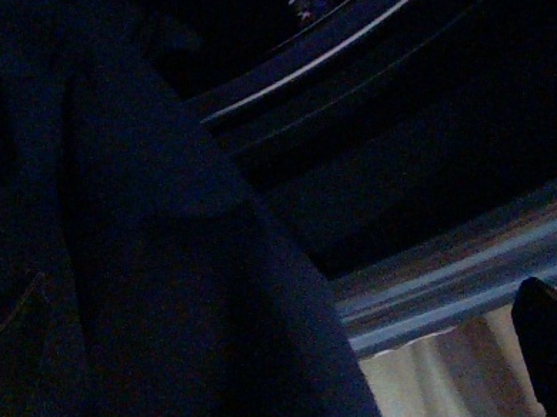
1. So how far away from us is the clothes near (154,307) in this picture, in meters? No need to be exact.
0.18 m.
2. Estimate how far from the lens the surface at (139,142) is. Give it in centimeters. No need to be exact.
21 cm.
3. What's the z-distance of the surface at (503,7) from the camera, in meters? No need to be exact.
0.20 m.
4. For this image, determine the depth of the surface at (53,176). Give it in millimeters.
206 mm.
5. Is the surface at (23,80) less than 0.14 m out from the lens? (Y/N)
N.
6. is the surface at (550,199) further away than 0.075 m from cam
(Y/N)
Y.
